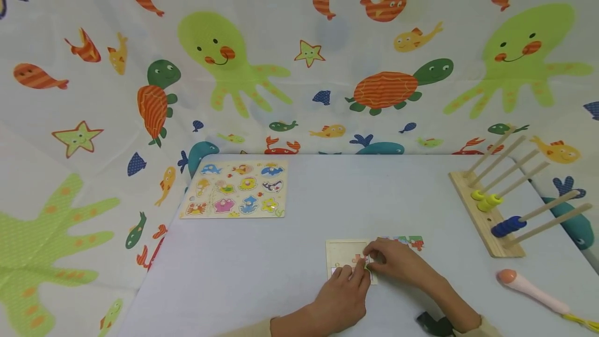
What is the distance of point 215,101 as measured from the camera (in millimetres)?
586

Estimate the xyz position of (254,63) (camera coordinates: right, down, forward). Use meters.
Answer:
(-0.113, -0.263, 0.491)

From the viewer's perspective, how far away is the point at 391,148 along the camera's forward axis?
709 mm

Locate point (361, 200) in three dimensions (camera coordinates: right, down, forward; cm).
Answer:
(15.6, 9.5, 60.1)

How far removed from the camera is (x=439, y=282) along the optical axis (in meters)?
0.395

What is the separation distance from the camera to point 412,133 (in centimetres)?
64.8

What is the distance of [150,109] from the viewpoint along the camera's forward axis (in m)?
0.515

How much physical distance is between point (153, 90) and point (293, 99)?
13.12 inches

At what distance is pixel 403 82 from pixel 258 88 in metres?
0.347

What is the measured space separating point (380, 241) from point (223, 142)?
0.578 metres

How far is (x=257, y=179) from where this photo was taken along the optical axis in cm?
67.9

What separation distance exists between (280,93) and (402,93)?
29.9 cm

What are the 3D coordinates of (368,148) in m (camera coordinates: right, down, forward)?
(0.206, -0.075, 0.709)

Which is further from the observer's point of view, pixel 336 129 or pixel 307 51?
pixel 336 129

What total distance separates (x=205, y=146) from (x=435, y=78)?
2.263 ft

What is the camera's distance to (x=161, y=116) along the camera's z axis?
1.824ft

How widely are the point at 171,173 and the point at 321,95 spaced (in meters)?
0.447

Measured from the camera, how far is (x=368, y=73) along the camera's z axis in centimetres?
48.9

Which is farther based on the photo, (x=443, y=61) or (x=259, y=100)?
(x=259, y=100)

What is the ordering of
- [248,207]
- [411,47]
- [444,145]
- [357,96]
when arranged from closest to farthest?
[411,47]
[357,96]
[248,207]
[444,145]

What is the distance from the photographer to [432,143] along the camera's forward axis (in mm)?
672

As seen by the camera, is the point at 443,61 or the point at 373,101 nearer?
the point at 443,61

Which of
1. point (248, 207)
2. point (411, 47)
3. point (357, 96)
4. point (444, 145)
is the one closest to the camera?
point (411, 47)
